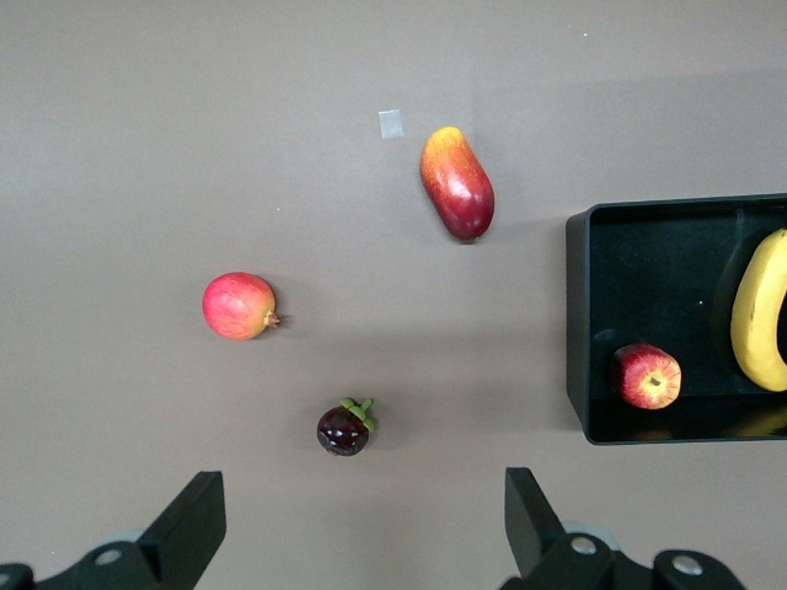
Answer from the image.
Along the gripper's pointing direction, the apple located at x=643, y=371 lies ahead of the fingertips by 0.335 metres.
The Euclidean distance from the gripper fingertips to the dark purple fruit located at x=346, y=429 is 0.393 metres.
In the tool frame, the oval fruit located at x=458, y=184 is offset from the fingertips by 0.071 metres right, 0.151 metres up and 0.335 metres forward.
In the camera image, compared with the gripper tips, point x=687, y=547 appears lower.
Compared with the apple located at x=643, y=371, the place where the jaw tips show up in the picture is lower.
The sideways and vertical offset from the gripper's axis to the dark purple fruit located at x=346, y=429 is 0.049 metres left and 0.119 metres down.
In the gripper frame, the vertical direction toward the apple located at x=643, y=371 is down.
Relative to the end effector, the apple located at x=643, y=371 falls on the right.
